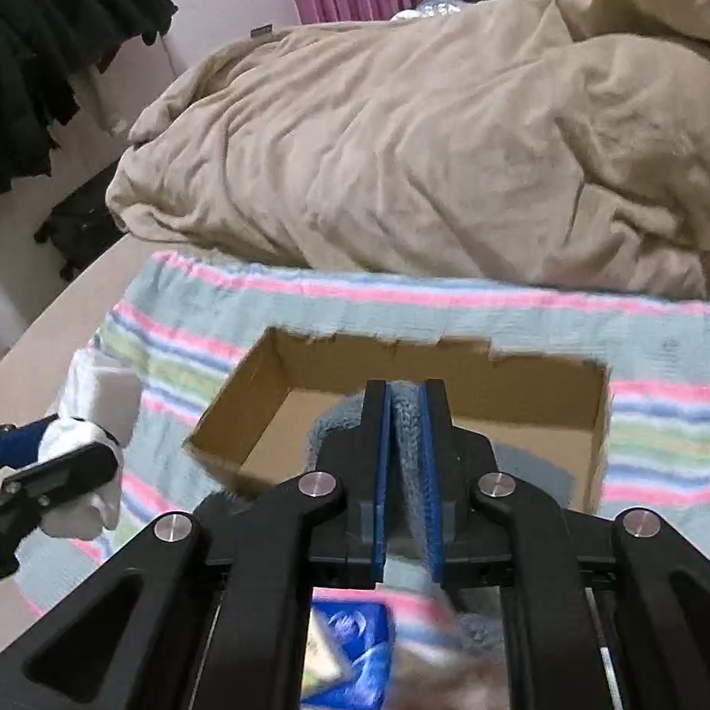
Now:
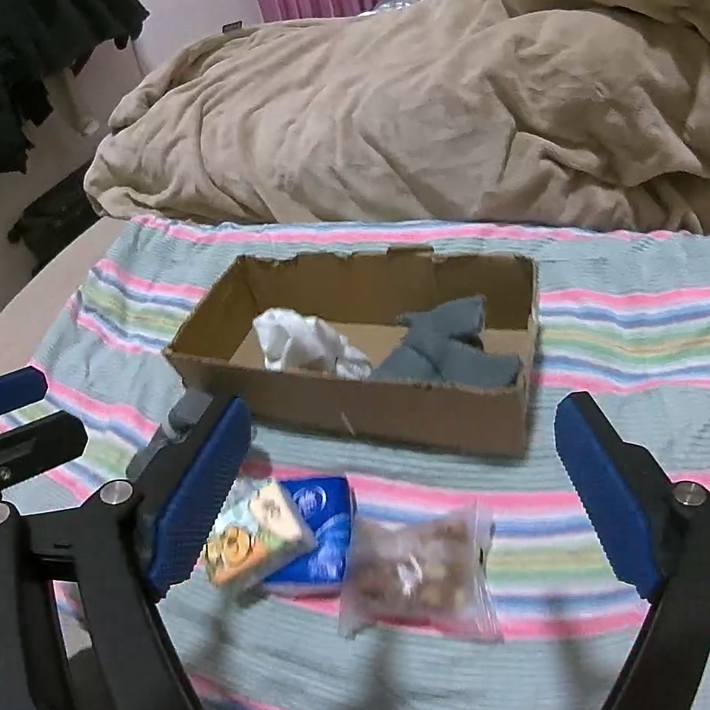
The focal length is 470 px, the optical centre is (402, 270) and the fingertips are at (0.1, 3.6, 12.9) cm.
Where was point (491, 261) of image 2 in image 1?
[557, 361]
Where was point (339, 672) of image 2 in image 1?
out of view
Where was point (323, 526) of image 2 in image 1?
[361, 657]
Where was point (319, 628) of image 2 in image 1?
out of view
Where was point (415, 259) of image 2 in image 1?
[471, 353]
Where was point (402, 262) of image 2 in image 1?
[455, 354]
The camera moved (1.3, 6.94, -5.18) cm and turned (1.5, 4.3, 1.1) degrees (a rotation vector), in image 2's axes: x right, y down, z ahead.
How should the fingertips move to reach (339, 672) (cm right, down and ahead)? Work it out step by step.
In image 1: out of view, so can't triangulate
Depth by eye ≈ 18.1 cm
Right of the camera ≈ -3.3 cm
Down from the camera ≈ 21.5 cm
Offset = (right, down, depth) − fingertips = (-3.3, 21.5, 18.1) − (0.1, 3.6, 12.9) = (-3.4, 17.9, 5.2) cm
Between the fingers? no
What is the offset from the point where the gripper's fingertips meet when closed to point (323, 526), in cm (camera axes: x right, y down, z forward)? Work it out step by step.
In image 1: (361, 657)
Lens distortion: too large to triangulate
Depth by eye ≈ 23.4 cm
Right of the camera ≈ -4.5 cm
Down from the camera ≈ 14.5 cm
Offset = (right, down, depth) − fingertips = (-4.5, 14.5, 23.4) − (0.1, 3.6, 12.9) = (-4.6, 10.9, 10.5) cm
Between the fingers? no
